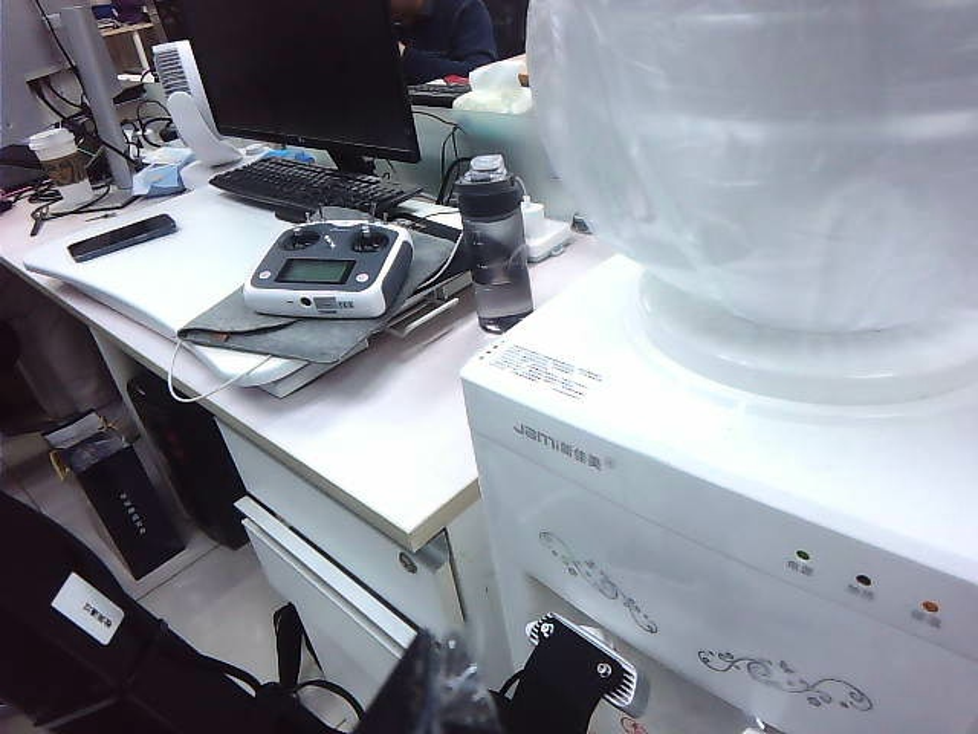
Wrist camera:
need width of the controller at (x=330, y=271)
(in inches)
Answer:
Maybe 6.8 in.
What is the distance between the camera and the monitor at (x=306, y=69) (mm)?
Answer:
Estimated at 1059 mm.
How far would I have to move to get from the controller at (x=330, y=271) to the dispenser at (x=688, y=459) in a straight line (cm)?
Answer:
Best guess: 56.4 cm.
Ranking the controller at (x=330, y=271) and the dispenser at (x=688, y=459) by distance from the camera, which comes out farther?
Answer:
The controller, by depth.
